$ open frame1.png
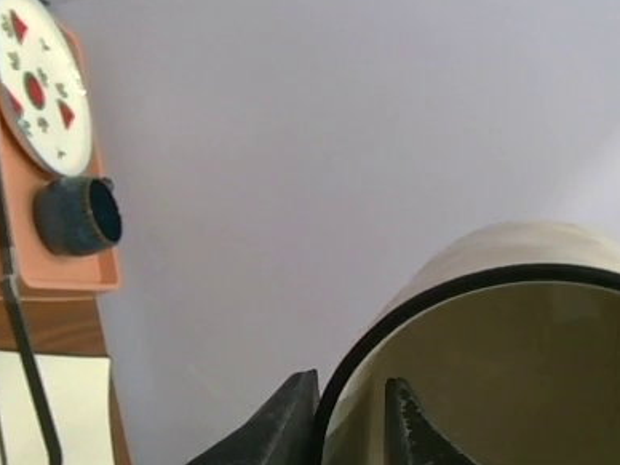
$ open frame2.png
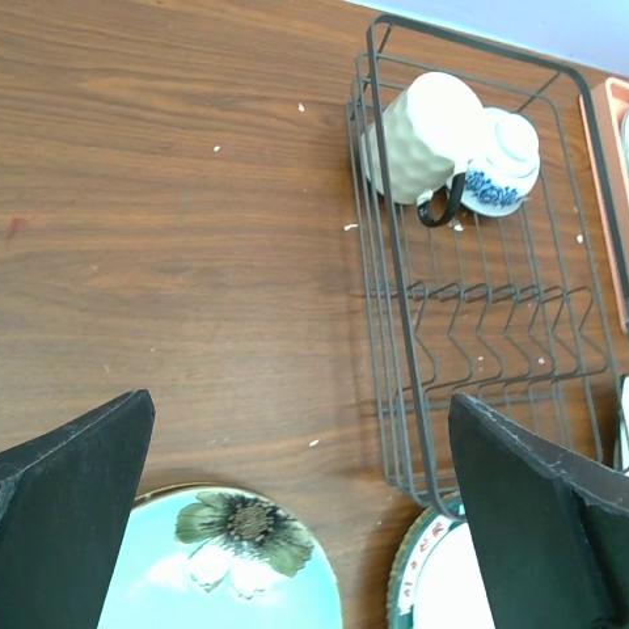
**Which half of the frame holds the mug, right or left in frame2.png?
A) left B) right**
B

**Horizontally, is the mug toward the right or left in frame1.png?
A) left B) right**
A

